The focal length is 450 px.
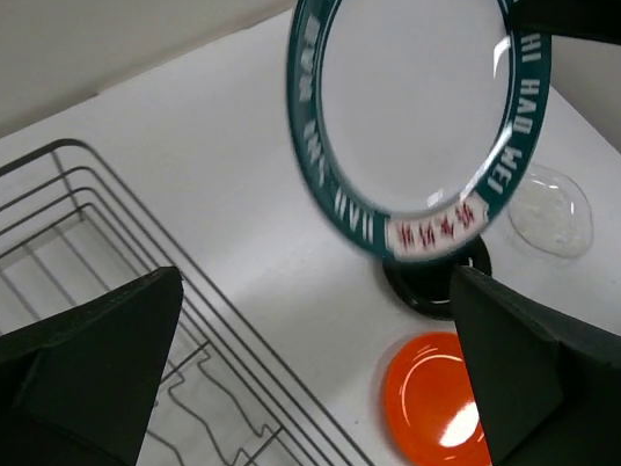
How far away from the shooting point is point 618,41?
25.2 centimetres

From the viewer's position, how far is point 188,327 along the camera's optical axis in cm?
47.2

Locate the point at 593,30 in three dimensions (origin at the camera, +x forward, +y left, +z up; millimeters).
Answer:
(252, -164, 117)

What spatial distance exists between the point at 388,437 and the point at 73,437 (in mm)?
439

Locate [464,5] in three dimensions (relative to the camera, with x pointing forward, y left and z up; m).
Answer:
(0.249, -0.087, 0.129)

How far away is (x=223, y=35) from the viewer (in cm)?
62.7

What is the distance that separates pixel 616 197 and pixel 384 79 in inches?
25.03

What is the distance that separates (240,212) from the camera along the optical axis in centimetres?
53.4

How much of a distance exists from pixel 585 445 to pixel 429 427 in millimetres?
452

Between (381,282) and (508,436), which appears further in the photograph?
(381,282)

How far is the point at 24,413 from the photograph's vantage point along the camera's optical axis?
78 millimetres

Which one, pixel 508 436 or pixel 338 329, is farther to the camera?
pixel 338 329

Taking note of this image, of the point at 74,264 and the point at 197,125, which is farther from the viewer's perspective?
the point at 197,125

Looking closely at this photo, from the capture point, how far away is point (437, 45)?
0.822 ft

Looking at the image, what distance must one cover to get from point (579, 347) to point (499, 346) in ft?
0.099

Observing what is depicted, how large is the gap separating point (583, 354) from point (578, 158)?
0.754 meters

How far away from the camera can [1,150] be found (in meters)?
0.497

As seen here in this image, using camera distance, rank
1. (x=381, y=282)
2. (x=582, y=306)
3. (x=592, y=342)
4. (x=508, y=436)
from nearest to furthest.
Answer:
(x=592, y=342)
(x=508, y=436)
(x=381, y=282)
(x=582, y=306)

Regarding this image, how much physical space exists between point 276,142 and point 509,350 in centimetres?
51.0

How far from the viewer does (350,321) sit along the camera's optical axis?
514mm

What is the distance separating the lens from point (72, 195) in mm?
493

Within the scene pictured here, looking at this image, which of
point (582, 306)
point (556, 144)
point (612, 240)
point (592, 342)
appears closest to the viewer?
point (592, 342)

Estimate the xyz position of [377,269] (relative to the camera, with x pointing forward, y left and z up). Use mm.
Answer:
(546, -81, -44)
